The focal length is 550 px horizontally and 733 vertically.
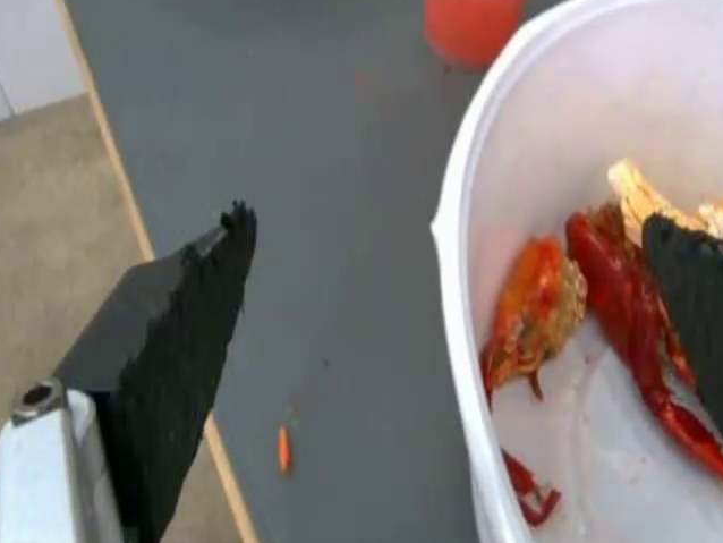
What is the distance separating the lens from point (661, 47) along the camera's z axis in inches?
7.96

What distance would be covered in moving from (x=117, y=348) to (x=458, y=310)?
0.07 meters

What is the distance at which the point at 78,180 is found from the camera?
1.31 meters

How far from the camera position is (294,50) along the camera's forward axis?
1.090 ft

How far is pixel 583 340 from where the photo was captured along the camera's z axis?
22.5 cm

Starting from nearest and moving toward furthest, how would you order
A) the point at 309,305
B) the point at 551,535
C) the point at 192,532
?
1. the point at 551,535
2. the point at 309,305
3. the point at 192,532

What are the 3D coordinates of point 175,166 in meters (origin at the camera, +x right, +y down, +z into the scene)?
(-0.095, -0.041, 0.289)

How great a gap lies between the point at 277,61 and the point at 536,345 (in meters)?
0.20

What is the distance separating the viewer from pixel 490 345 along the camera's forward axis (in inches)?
8.30

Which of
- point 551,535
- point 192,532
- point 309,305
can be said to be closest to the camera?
point 551,535

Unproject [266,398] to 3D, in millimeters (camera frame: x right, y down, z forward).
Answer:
(-38, 39, 231)

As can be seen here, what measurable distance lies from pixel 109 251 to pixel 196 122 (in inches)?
40.27

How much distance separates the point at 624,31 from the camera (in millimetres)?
195

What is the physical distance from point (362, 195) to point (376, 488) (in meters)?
0.11

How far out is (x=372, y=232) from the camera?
0.27 metres

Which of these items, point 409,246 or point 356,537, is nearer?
point 356,537

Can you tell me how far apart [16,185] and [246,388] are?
4.314 feet

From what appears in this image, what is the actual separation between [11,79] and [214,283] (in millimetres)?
1554

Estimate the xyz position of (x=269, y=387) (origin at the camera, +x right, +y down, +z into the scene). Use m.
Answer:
(-0.038, 0.036, 0.234)

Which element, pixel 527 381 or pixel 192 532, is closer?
pixel 527 381

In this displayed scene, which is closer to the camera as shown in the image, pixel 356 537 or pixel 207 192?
pixel 356 537

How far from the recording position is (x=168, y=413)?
101 millimetres

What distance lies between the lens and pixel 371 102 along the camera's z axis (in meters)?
0.31
